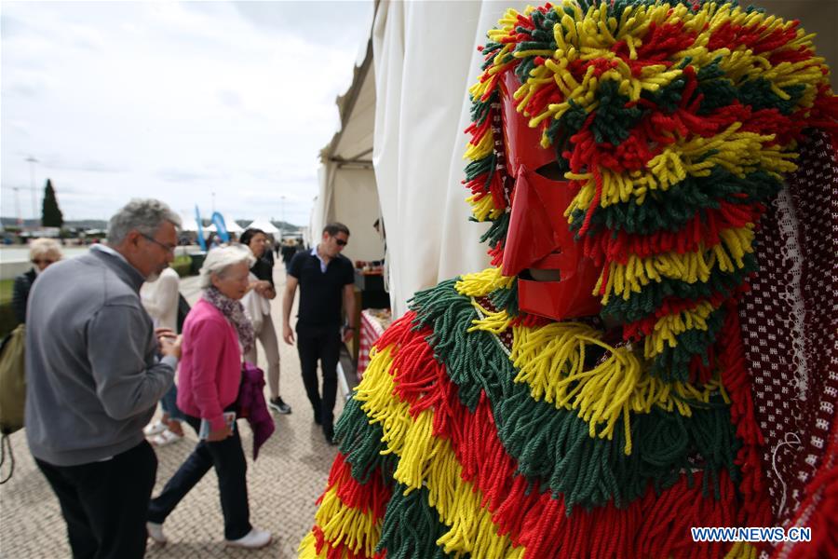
**Question:** Work out how far the woman's scarf near (233, 316) is from the beige trousers near (268, 353). Answer in m. Answer in JSON.
**Answer:** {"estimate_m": 1.74}

**Question:** What's the camera's distance to the beige trousers? Answer in m. Answer in JSON.
**Answer:** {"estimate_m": 4.39}

**Question:** Of point (549, 462) and the woman's scarf, which lies nearer to the camera? Answer in JSON.
**Answer:** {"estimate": "point (549, 462)"}

